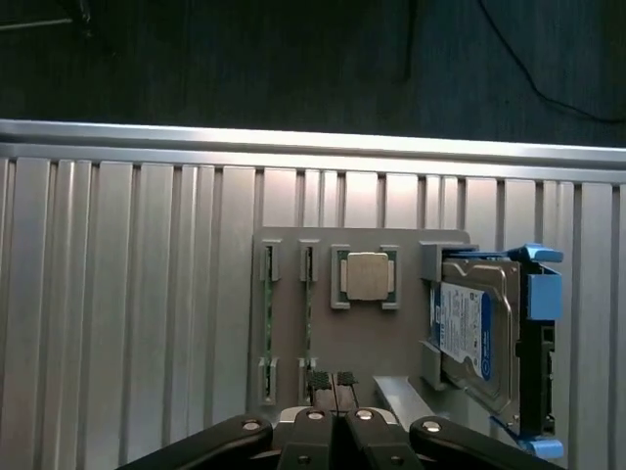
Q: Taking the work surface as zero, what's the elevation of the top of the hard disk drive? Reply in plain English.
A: It reaches 15.0 cm.
